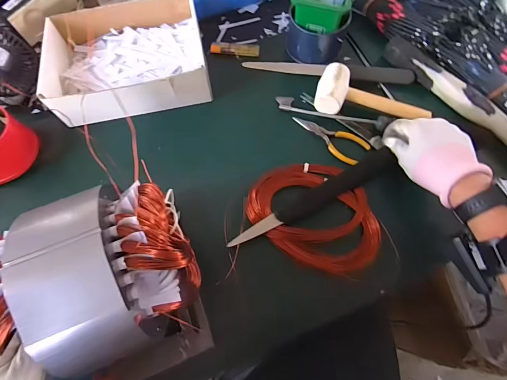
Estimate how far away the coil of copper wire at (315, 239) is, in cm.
43.2
